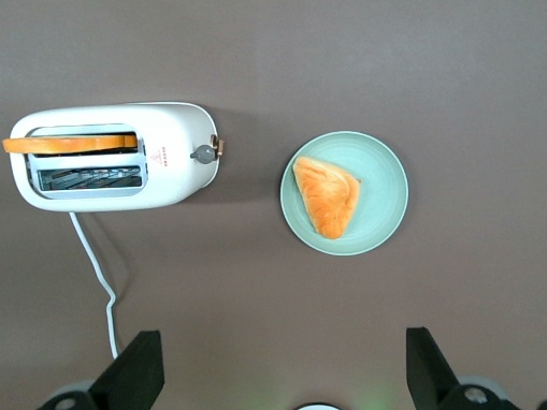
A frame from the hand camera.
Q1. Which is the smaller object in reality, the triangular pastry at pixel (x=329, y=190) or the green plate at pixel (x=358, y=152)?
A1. triangular pastry

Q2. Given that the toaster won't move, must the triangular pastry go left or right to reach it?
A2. left

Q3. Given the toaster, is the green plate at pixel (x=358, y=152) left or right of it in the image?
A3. right

